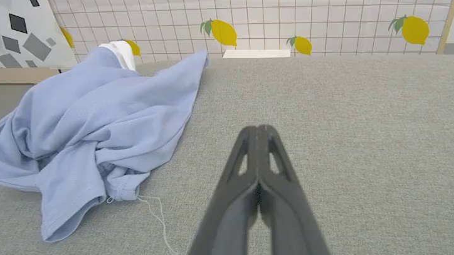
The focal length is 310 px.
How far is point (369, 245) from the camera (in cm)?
22.6
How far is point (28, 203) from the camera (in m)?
0.297
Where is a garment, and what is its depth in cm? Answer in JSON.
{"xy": [92, 128], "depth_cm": 28.5}
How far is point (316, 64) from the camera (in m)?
0.461
